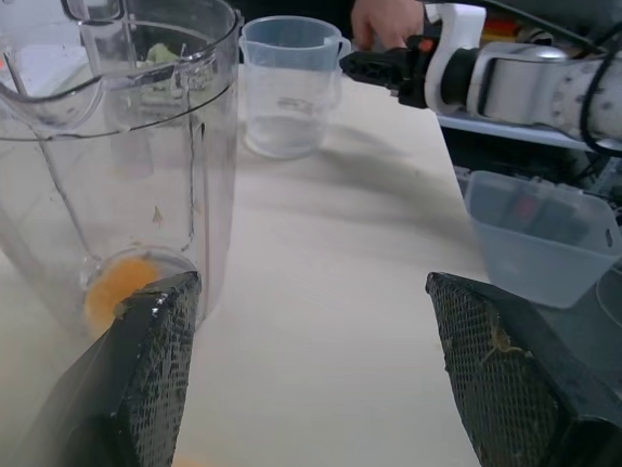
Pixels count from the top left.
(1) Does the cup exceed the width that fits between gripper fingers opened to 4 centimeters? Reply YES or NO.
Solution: YES
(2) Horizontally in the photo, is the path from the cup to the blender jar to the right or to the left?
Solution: left
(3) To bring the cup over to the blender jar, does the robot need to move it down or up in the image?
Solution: down
